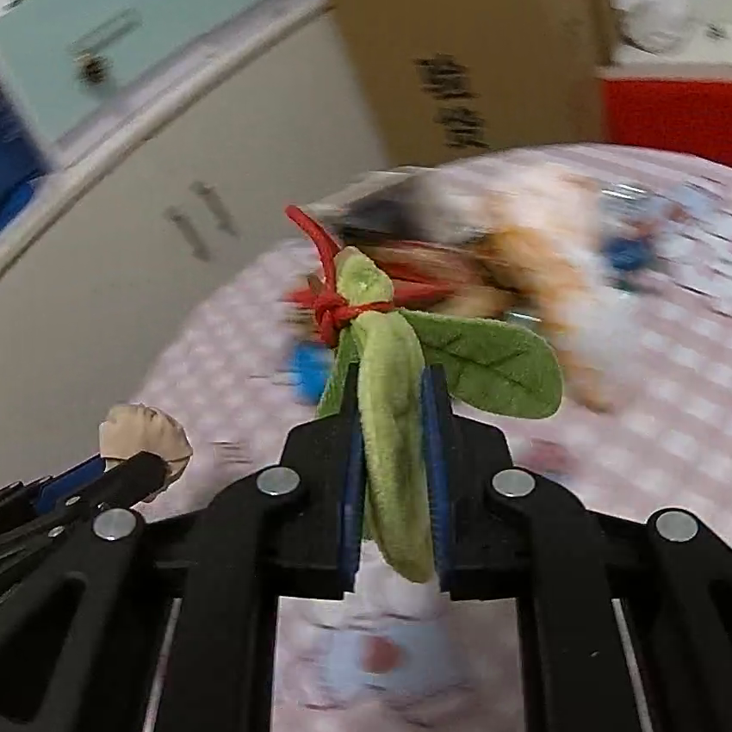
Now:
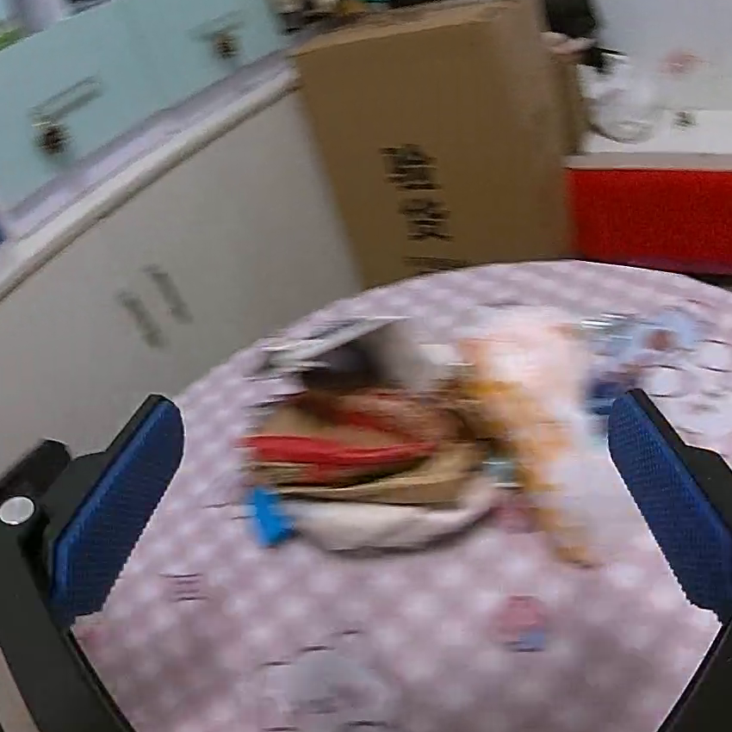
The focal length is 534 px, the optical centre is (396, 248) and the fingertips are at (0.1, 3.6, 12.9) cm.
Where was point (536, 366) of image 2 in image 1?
[550, 212]
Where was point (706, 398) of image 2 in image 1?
[720, 264]
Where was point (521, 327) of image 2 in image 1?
[538, 181]
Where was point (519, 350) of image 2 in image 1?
[535, 199]
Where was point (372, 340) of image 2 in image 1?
[399, 192]
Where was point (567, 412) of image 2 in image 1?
[580, 255]
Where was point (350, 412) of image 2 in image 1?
[383, 262]
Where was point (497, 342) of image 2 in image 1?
[514, 192]
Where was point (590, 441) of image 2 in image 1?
[603, 284]
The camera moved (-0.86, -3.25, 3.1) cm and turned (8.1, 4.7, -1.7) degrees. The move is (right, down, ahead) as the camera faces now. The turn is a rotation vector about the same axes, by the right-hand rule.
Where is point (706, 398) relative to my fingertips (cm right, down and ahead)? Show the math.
Match in image 1: (720, 264)
Lens distortion: too large to triangulate
Estimated depth ≈ 27.5 cm
Right of the camera ≈ 18.8 cm
Down from the camera ≈ 9.1 cm
Offset = (right, down, depth) - fingertips = (18.8, 9.1, 27.5) - (0.1, 3.6, 12.9) = (18.7, 5.5, 14.6) cm
Is that point where the fingertips would close? no
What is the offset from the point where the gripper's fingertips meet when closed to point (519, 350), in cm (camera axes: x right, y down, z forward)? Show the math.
Match in image 1: (535, 199)
Lens distortion: small
With the camera's turn undone = (535, 199) rotated by (-8.1, -4.7, 1.7) degrees = (489, 278)
Parallax in y = 278 - 350 = -72 px
Pixels from centre = 278 - 248 = 30 px
Depth = (focal length · move down - pixels from centre · move ahead) / parallax = (534 · (-3.25) - 30 · 3.1) / (-72) = (-1735.5 - 93) / (-72) = -1828.5 / (-72) = 25.4 cm
Right of the camera ≈ 6.0 cm
Down from the camera ≈ 5.0 cm
Offset = (right, down, depth) - fingertips = (6.0, 5.0, 25.4) - (0.1, 3.6, 12.9) = (5.9, 1.4, 12.5) cm
Is that point where the fingertips would close? no
